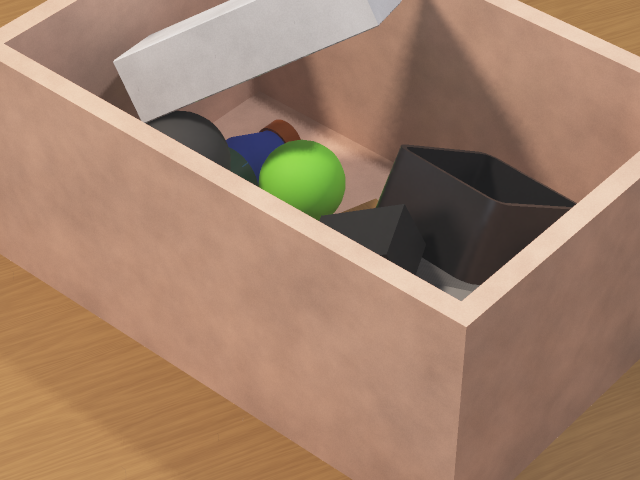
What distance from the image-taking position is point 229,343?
46.23 inches

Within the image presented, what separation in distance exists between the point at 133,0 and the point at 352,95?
181mm

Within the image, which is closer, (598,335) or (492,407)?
(492,407)

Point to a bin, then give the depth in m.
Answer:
(466, 214), 1.134 m

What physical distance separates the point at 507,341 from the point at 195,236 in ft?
0.652

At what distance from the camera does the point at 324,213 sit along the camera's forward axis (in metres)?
1.263

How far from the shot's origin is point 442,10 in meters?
1.269

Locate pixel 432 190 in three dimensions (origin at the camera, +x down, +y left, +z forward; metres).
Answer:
(-0.029, -0.066, 1.149)

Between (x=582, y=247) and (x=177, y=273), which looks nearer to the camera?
(x=582, y=247)

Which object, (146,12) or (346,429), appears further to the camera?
(146,12)

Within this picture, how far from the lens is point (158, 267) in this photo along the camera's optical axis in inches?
46.62

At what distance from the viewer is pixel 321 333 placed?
1.104m

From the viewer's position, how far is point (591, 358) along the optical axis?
1173mm

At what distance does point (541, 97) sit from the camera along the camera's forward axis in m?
1.249

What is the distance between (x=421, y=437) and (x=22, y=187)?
0.323 m

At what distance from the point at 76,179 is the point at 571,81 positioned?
0.314m

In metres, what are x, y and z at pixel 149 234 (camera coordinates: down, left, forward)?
(-0.003, 0.102, 1.172)

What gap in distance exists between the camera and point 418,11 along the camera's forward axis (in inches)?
50.59
